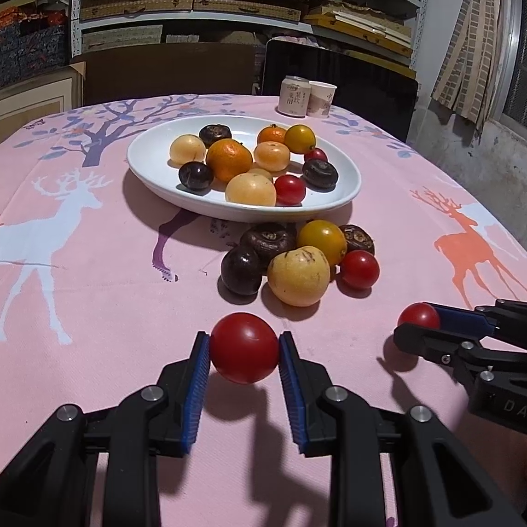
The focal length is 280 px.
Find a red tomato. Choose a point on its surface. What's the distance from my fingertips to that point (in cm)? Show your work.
Where the fingertips would meet: at (242, 344), depth ≈ 13.1 cm
Red tomato: at (244, 348), depth ≈ 11.0 cm
Forward = object depth - fingertip depth = 11.0 - 13.1 = -2.1 cm
Right of the fingertips ≈ 0.1 cm
Down from the fingertips ≈ -0.4 cm
Straight-line distance = sqrt(forward^2 + right^2 + down^2) = sqrt((-2.1)^2 + 0.1^2 + (-0.4)^2) = 2.1 cm
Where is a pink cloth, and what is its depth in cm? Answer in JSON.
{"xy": [63, 382], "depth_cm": 12.8}
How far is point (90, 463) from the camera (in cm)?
5.9
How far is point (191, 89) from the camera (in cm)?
114.8
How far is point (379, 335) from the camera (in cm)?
17.9
